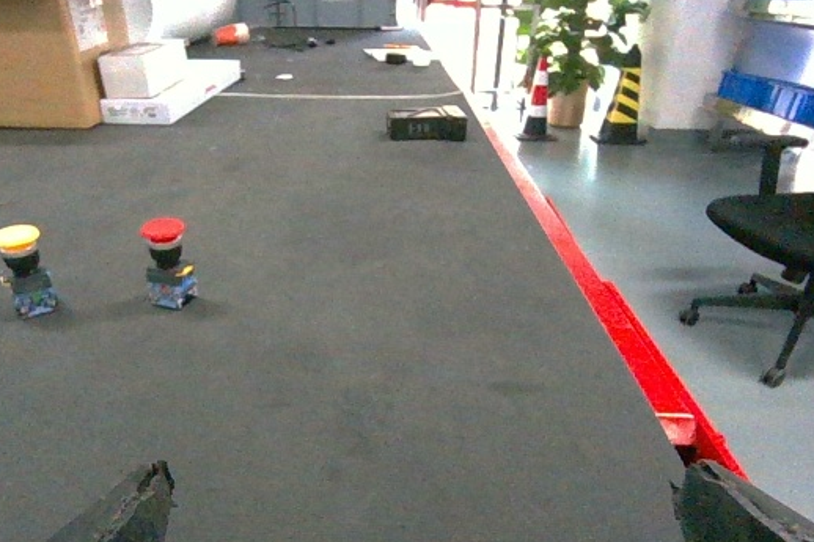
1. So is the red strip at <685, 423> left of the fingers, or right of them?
Right.
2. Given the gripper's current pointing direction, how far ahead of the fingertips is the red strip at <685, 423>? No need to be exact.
About 30 centimeters.
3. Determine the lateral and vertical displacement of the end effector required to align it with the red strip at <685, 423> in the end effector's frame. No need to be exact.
Right by 23 centimeters; down by 22 centimeters.
